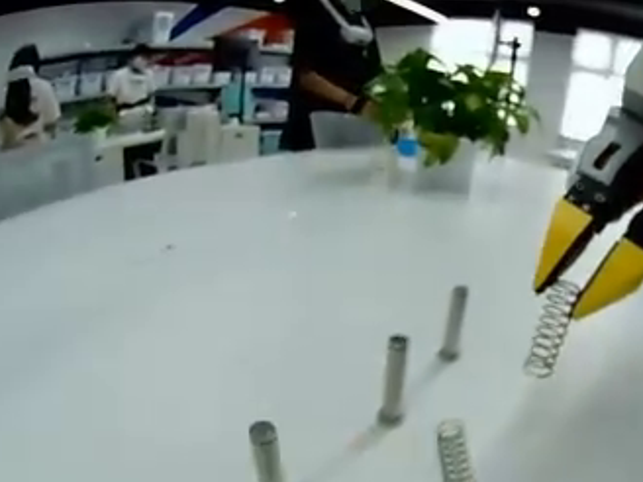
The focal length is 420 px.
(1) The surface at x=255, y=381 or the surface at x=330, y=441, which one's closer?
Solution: For the surface at x=330, y=441 versus the surface at x=255, y=381, closer to the camera is the surface at x=330, y=441.
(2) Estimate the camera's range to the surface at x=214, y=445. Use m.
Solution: The range from the camera to the surface at x=214, y=445 is 0.22 m.
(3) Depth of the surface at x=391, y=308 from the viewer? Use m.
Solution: From the viewpoint of this photo, the surface at x=391, y=308 is 0.37 m away.
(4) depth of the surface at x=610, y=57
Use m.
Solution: The photo places the surface at x=610, y=57 at a depth of 3.68 m.
